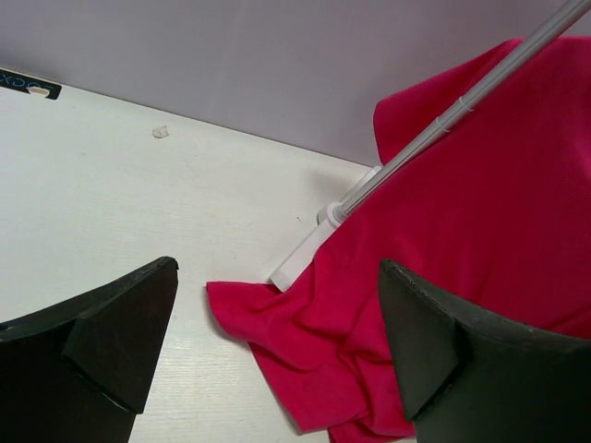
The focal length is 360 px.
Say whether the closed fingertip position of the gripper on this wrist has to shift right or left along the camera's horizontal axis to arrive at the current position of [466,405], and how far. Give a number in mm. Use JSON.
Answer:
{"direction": "right", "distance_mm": 42}

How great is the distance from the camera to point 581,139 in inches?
13.49

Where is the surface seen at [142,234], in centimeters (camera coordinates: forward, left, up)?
(48.6, 19.6, -1.3)

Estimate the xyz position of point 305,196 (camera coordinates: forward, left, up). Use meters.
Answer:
(0.649, -0.030, 0.052)

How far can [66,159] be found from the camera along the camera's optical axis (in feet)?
1.633

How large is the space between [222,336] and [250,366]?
0.053 m

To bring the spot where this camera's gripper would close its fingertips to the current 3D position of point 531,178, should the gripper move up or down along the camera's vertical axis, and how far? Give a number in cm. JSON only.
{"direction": "up", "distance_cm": 6.4}

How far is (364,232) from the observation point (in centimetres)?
51.6

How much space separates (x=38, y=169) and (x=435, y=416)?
0.545 meters

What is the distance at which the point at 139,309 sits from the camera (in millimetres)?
115

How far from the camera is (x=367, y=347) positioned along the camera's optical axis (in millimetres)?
482

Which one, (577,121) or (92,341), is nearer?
(92,341)

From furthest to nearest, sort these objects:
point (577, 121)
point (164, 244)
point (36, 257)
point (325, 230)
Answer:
point (325, 230), point (164, 244), point (36, 257), point (577, 121)

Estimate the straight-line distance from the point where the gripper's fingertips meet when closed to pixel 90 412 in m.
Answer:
0.081

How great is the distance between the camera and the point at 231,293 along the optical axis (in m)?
0.474

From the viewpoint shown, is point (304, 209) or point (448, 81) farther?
point (304, 209)

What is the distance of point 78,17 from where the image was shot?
0.478 meters

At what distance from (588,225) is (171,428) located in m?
0.458

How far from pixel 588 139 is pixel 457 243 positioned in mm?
156

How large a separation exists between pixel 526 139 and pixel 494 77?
0.074 meters

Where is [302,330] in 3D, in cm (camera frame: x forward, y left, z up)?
(49.2, -1.9, -14.4)

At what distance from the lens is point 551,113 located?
1.189 ft

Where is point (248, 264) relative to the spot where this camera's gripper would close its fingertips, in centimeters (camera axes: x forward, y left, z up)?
(38.1, 5.3, -4.1)

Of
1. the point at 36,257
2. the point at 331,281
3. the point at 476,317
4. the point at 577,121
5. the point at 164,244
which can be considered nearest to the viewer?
the point at 476,317

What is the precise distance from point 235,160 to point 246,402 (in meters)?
0.380

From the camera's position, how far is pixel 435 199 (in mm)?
434

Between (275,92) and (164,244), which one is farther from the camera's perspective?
(275,92)
